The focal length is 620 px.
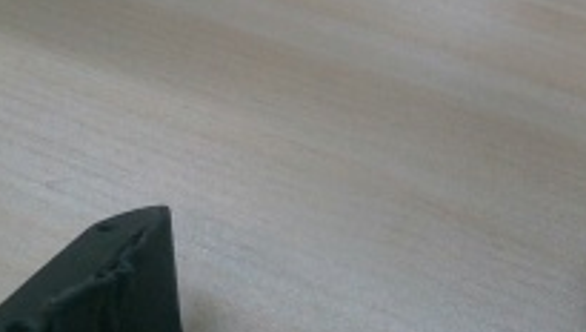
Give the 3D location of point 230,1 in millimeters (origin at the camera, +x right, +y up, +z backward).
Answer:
(-14, 37, -145)

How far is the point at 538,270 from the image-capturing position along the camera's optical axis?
0.10 metres

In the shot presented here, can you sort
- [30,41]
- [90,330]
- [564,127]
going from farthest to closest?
[30,41] > [564,127] > [90,330]

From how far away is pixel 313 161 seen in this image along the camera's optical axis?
0.12m

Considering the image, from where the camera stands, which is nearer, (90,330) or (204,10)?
(90,330)

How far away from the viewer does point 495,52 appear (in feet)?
0.43

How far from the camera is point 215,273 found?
112 mm

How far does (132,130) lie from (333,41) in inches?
1.80

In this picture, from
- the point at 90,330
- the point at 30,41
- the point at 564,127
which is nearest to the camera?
the point at 90,330

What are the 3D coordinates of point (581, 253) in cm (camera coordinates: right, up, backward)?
(5.2, -1.6, -10.6)

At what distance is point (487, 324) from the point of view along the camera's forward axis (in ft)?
0.33

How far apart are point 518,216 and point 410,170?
0.02 m

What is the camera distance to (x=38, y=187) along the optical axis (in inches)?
4.89

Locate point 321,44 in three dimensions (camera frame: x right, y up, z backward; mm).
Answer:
(7, 26, -136)

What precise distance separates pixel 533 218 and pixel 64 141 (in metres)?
0.09

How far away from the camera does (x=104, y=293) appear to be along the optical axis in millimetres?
70

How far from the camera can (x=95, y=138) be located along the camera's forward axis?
12.9 centimetres

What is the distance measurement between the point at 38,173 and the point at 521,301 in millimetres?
94

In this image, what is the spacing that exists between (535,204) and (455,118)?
0.02 metres

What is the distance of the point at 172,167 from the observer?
12.4 cm

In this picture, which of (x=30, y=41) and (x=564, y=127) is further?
(x=30, y=41)
